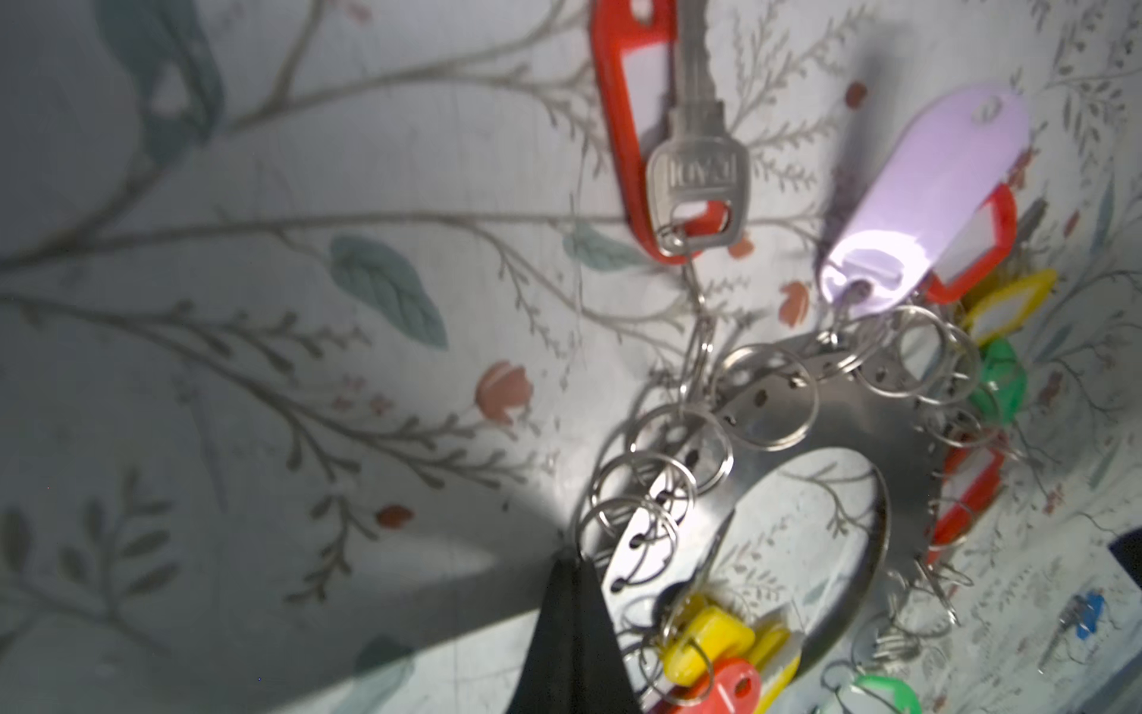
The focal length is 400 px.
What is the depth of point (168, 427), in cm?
6.1
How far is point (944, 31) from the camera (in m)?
0.101
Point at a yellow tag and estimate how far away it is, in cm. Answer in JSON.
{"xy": [715, 630], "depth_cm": 11.5}
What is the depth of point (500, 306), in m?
0.076
